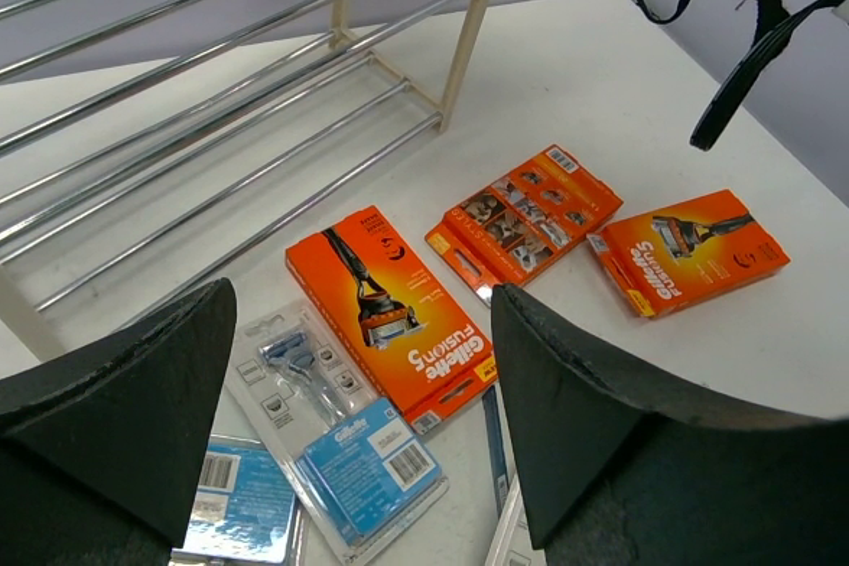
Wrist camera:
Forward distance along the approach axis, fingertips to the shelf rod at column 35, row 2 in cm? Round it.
29 cm

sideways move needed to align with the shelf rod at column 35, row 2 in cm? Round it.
25 cm to the left

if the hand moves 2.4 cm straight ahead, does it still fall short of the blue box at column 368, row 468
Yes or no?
yes

